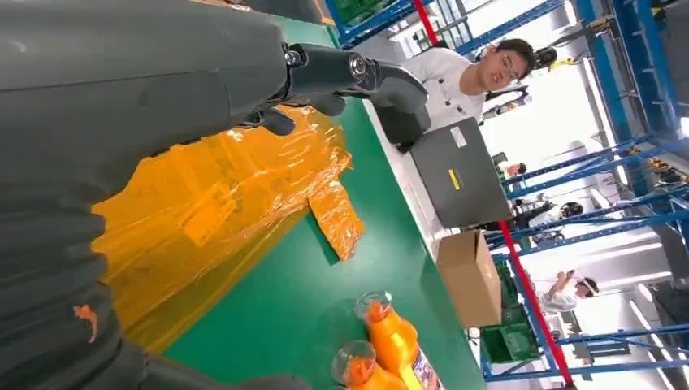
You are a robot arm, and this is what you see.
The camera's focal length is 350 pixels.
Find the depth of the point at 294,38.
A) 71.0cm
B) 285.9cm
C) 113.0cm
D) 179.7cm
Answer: A) 71.0cm
